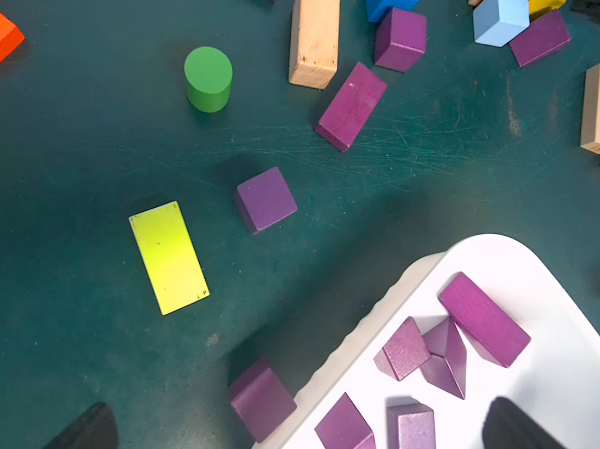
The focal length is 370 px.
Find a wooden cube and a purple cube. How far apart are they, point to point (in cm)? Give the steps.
Wooden cube: pixel (314, 18), depth ≈ 25.5 cm
Purple cube: pixel (347, 112), depth ≈ 26.8 cm
Gap across the image ≈ 6.3 cm
Depth gap = 26.8 - 25.5 = 1.3 cm
Straight-line distance = √(gap across the image² + depth gap²) = √(6.3² + 1.3²) = 6.4 cm
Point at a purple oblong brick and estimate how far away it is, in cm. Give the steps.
Position in the image: (479, 316)
Edge pixels: (468, 335), (497, 305)
Apparent span = √((497 - 468)² + (335 - 305)²) = 42 px
True span ≈ 3.0 cm
Depth = focal length · true span / apparent span = 370 · 3.0 / 42 = 26.4 cm
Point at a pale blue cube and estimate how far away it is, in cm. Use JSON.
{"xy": [501, 14], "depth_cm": 29.6}
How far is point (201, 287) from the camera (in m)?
0.227
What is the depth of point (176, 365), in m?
0.231
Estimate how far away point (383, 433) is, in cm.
25.8
